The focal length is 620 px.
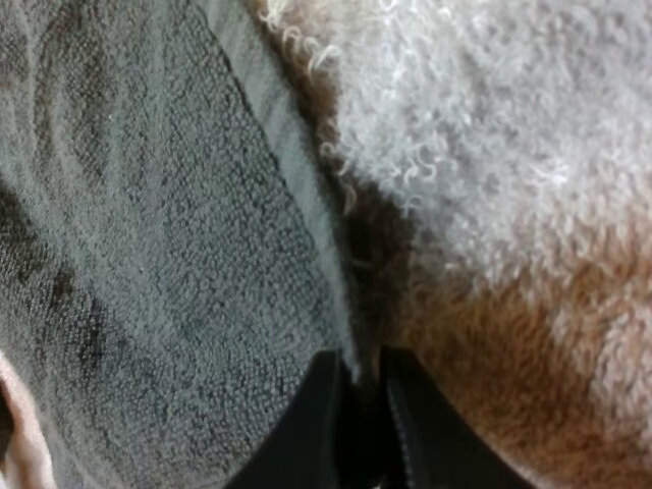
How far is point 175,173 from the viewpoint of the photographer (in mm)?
151

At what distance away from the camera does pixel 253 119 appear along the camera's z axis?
12.6 cm

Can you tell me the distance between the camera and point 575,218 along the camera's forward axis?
9.6cm

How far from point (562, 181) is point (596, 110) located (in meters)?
0.012

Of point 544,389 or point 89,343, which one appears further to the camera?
point 89,343

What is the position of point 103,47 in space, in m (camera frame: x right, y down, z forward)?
(-0.060, -0.054, 0.162)

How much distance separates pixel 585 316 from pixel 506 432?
0.102ft

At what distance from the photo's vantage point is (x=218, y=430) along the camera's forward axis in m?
0.162

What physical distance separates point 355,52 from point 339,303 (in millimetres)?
47

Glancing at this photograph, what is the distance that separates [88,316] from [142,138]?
8.2 cm

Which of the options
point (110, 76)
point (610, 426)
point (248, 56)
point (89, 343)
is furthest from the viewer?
point (89, 343)

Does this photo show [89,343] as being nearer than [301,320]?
No

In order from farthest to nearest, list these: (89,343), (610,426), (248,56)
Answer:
1. (89,343)
2. (248,56)
3. (610,426)

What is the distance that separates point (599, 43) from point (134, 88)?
112 millimetres

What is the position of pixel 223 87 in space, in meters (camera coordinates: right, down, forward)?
(-0.023, -0.035, 0.130)

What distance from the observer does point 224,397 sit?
0.522ft

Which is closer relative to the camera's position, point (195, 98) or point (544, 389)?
point (544, 389)

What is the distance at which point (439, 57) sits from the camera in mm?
105

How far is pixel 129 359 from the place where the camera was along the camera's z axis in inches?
7.73

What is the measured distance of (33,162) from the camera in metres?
0.214

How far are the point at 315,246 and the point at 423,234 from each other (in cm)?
2.2

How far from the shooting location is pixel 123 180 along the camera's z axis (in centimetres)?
17.2

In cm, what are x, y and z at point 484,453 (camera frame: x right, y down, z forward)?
(1.7, 2.3, 7.1)
